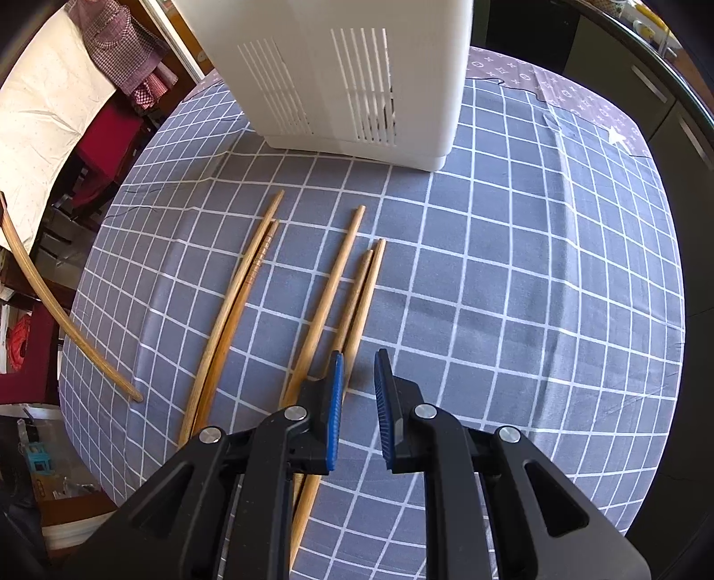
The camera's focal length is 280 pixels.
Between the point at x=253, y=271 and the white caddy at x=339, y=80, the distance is 0.116 m.
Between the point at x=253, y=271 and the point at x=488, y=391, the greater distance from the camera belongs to the point at x=253, y=271.
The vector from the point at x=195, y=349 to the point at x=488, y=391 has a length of 0.172 m.
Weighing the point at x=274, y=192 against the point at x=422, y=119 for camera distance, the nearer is the point at x=422, y=119.
